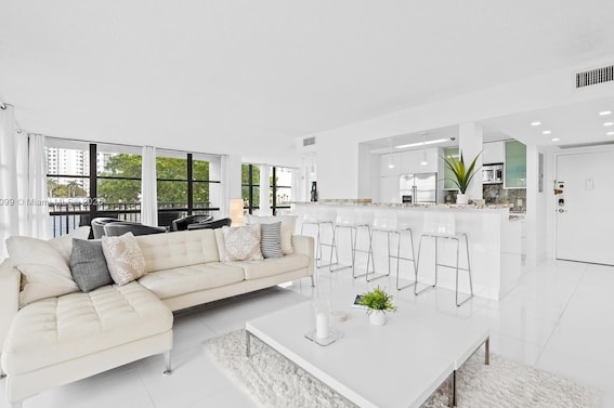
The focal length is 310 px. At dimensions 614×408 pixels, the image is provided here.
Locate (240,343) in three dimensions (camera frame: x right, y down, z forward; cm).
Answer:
(-51, 107, 242)

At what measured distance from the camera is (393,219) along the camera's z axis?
4405 millimetres

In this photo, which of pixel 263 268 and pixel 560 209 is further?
pixel 560 209

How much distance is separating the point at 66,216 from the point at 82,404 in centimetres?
689

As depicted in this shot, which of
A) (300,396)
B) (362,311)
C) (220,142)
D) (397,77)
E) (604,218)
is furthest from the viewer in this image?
(220,142)

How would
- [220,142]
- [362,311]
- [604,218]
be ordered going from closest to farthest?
[362,311] → [604,218] → [220,142]

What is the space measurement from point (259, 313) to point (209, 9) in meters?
2.63

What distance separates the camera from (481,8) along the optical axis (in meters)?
2.19

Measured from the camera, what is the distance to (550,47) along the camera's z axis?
2.73 meters

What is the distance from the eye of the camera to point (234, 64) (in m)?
3.16

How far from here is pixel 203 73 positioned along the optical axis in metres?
3.37

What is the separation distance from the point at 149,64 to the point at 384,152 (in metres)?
4.77

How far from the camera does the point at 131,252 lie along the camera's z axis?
9.16ft

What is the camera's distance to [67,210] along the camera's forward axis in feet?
23.6

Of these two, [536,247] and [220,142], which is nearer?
[536,247]

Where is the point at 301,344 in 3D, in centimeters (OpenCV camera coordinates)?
(-3, 82, 184)

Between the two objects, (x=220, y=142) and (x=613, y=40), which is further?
(x=220, y=142)

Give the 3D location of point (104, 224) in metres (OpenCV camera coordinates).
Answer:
(-3.17, 0.32, 4.94)

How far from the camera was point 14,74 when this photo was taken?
341cm

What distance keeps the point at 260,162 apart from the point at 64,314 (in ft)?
29.3

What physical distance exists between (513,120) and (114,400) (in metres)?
4.75

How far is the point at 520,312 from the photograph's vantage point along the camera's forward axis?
3144mm

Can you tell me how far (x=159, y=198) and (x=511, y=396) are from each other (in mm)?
8537
